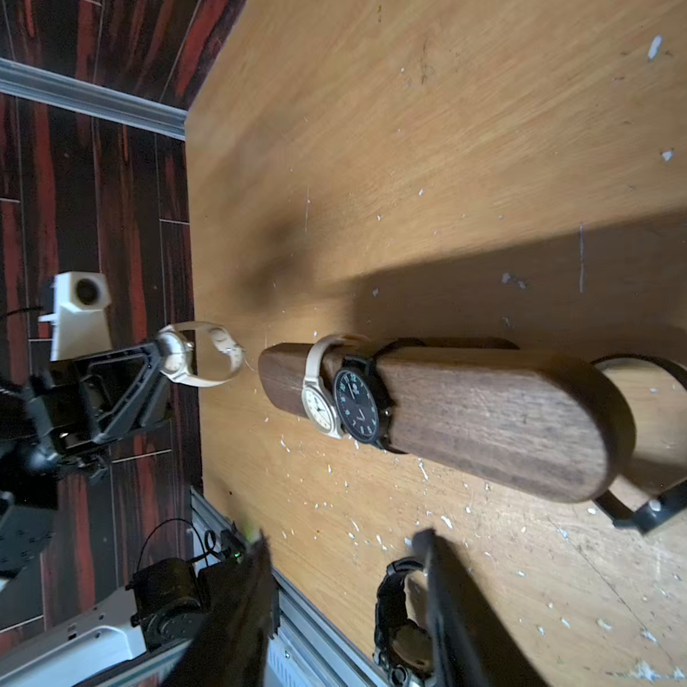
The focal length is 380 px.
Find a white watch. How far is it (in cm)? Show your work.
Pixel: (177, 351)
Opposite edges: (163, 360), (241, 347)
Span in pixels = sqrt((241 - 163)^2 + (360 - 347)^2) = 79 px
Real span: about 6.2 cm
Distance from the camera = focal length * real span / span in pixels = 380 * 6.2 / 79 = 29.8 cm
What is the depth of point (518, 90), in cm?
21.6
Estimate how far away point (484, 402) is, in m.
0.15
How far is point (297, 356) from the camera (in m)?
0.26
